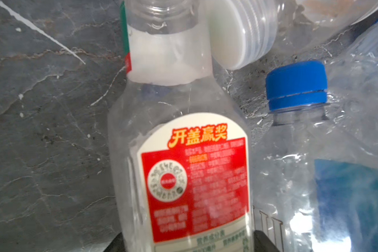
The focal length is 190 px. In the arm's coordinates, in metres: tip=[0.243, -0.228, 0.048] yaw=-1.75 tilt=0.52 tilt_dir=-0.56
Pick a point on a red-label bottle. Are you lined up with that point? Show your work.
Red-label bottle: pixel (194, 180)
Going straight down, the gripper lands at: (190, 247)
Gap right in the image ≈ -0.004 m
Gap up in the image ≈ 0.036 m
Image right, in the arm's axes = (cos(yaw), sin(yaw)) = (cos(-1.75), sin(-1.75)) = (-0.178, -0.984)
Image up, in the arm's axes = (-sin(yaw), cos(yaw)) = (0.984, -0.178)
Move = gap right * image right + gap up * image up = -0.004 * (-0.178, -0.984) + 0.036 * (0.984, -0.178) = (0.036, -0.002) m
Target = tip + move = (0.243, -0.228) + (0.036, -0.002) = (0.279, -0.230) m
Distance to move = sqrt(0.036^2 + (-0.002)^2) = 0.036 m
Lined up (within 0.02 m)? 0.036 >= 0.02, so no
